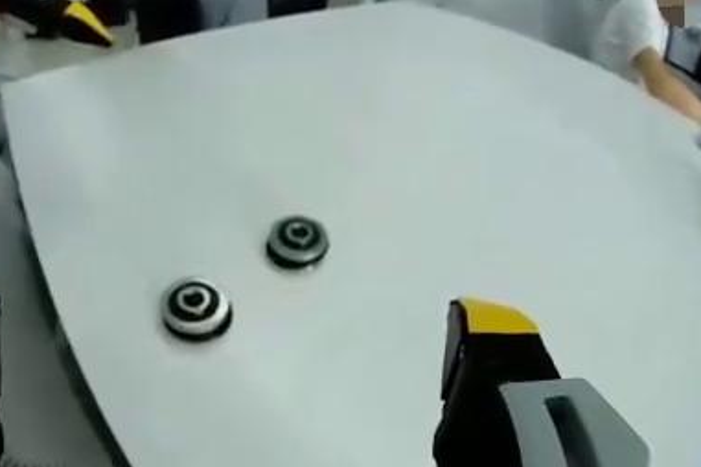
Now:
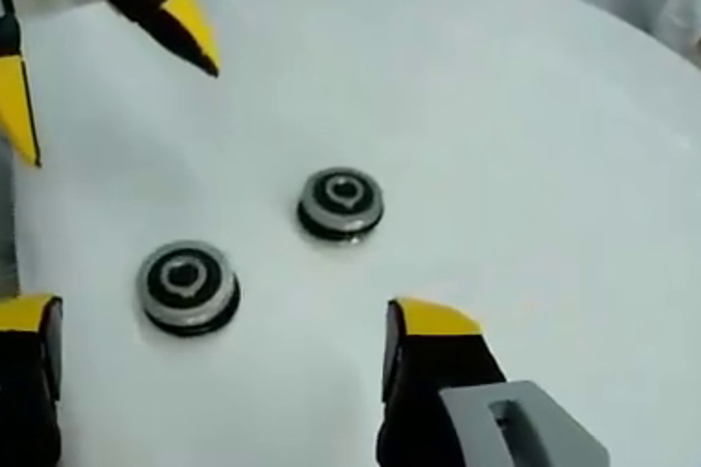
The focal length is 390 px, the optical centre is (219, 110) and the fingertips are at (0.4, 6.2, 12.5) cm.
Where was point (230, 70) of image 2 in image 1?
[189, 127]
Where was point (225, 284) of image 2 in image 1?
[222, 303]
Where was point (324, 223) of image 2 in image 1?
[287, 256]
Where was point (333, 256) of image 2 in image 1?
[297, 280]
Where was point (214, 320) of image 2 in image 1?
[218, 329]
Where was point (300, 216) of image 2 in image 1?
[268, 252]
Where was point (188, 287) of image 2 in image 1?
[198, 307]
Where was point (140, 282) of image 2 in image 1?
[162, 304]
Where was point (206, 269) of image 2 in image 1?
[209, 294]
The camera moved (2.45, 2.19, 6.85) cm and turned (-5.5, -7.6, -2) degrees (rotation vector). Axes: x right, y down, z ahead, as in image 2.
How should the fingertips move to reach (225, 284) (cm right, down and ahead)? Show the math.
In image 1: (222, 303)
Lens distortion: significant, but it mostly cancels in the depth
Without the rotation = (222, 303) rotated by (5.5, 7.6, 2) degrees = (267, 261)
Shift in x = 267 - 225 = 42 px
Pixels from centre = 267 - 219 = 48 px
Depth = (focal length * move right - pixels from centre * move ahead) / shift = (390 * 2.45 - 48 * 6.85) / 42 = (955.5 - 328.8) / 42 = 626.7 / 42 = 14.9 cm
Right of the camera ~ 0.2 cm
Down from the camera ~ 7.1 cm
Offset = (right, down, depth) - fingertips = (0.2, 7.1, 14.9) - (0.4, 6.2, 12.5) = (-0.2, 0.9, 2.4) cm
Between the fingers? no
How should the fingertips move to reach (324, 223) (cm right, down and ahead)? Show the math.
In image 1: (287, 256)
Lens distortion: small
Without the rotation = (287, 256) rotated by (5.5, 7.6, 2) degrees = (334, 222)
Shift in x = 334 - 324 = 10 px
Pixels from centre = 334 - 219 = 115 px
Depth = (focal length * move right - pixels from centre * move ahead) / shift = (390 * 2.45 - 115 * 6.85) / 10 = (955.5 - 787.75) / 10 = 167.75 / 10 = 16.8 cm
Right of the camera ~ 4.8 cm
Down from the camera ~ 5.1 cm
Offset = (right, down, depth) - fingertips = (4.8, 5.1, 16.8) - (0.4, 6.2, 12.5) = (4.4, -1.1, 4.3) cm
Between the fingers? no
